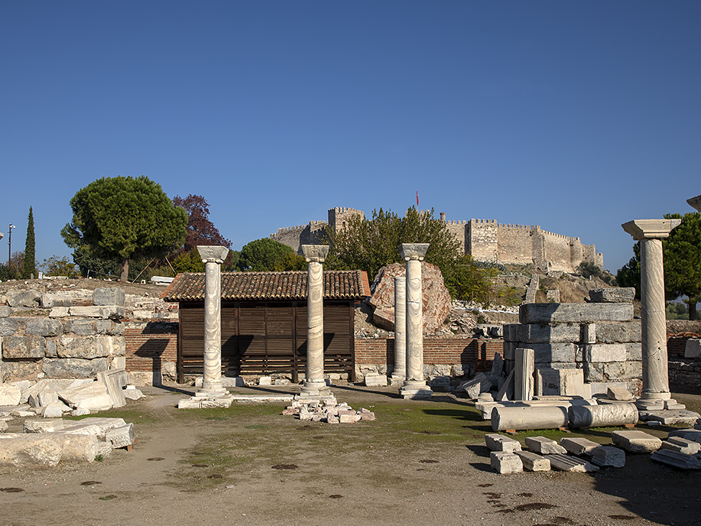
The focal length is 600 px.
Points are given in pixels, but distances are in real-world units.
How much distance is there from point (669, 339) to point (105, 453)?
56.8ft

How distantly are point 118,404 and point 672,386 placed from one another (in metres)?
16.3

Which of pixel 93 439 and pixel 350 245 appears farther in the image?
pixel 350 245

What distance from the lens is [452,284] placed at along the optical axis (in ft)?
132

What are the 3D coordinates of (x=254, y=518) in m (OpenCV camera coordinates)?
(-1.05, 2.81, 6.37)

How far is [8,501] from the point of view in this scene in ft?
22.7

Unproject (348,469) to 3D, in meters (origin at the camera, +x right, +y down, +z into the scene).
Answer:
(-0.04, 3.05, 8.66)

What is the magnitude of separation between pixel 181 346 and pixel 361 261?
19.6 meters

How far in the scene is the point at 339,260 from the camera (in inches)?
1592

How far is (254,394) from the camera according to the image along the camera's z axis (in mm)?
17484

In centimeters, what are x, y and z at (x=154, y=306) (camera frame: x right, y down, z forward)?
(-1066, 240, 3177)

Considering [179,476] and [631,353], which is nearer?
[179,476]

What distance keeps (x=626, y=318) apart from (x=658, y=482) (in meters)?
9.41

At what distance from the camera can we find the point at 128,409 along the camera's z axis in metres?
14.9

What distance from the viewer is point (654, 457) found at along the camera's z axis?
29.3ft

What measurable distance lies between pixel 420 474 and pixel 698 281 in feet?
139

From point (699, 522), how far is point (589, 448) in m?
2.69

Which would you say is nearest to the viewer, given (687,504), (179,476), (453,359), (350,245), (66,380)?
(687,504)

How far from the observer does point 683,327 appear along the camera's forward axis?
28437 mm

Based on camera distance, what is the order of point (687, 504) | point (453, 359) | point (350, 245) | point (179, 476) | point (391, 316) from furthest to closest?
point (350, 245), point (391, 316), point (453, 359), point (179, 476), point (687, 504)

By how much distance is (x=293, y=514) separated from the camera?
257 inches

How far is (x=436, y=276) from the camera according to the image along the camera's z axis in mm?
28346
